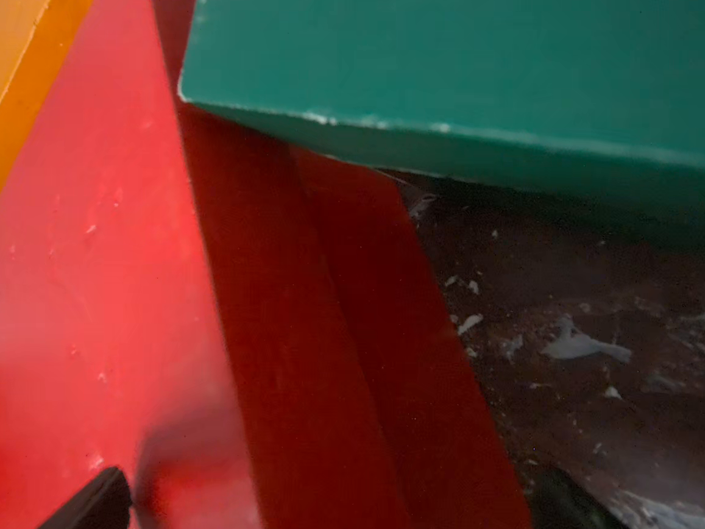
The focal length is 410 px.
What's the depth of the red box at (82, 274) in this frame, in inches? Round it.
Its depth is about 5 in.
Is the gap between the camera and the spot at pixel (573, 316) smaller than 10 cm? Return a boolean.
false
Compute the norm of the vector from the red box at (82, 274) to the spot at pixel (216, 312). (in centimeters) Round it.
It's about 7 cm.
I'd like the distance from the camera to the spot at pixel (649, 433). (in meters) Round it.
Estimated at 0.14 m.
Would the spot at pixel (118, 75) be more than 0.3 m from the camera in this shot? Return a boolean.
false
